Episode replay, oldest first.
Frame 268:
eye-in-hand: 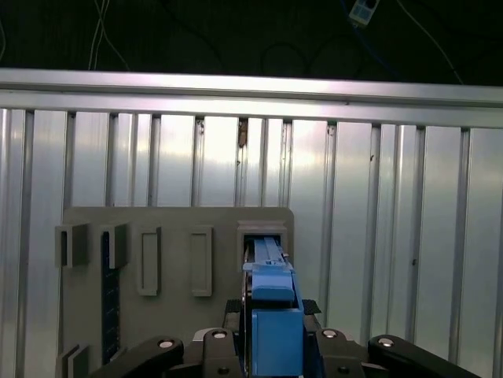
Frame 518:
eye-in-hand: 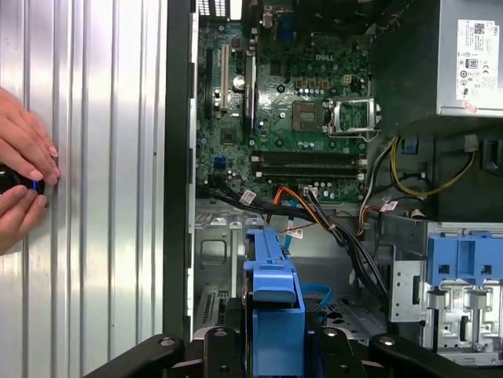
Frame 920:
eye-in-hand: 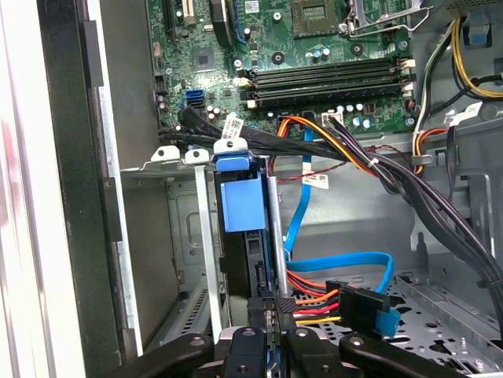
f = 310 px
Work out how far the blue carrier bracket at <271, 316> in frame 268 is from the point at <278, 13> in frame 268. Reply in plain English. Measured in 3D, the distance from the blue carrier bracket at <271, 316> in frame 268 to the point at <278, 13> in frame 268 is 1201mm.
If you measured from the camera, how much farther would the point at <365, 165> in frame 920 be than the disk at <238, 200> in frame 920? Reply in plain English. The camera's distance to the point at <365, 165> in frame 920 is greater than its distance to the disk at <238, 200> in frame 920 by 81mm.
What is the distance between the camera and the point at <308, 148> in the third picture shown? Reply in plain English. The depth of the point at <308, 148> in the third picture shown is 245mm.
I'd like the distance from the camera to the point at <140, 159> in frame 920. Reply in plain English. The camera sees the point at <140, 159> in frame 920 at a depth of 230mm.
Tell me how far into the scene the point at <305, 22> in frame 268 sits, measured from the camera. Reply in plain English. The point at <305, 22> in frame 268 sits 1104mm from the camera.
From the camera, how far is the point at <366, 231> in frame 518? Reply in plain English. The z-distance from the camera to the point at <366, 231> in frame 518 is 423mm.
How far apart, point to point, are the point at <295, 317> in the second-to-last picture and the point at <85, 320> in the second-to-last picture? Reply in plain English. The point at <295, 317> in the second-to-last picture and the point at <85, 320> in the second-to-last picture are 430mm apart.
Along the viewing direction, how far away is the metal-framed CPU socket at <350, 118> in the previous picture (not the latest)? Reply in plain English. Looking through the camera, the metal-framed CPU socket at <350, 118> in the previous picture (not the latest) is about 439mm away.
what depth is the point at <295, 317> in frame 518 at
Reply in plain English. Relative to the camera, the point at <295, 317> in frame 518 sits at a depth of 126mm.
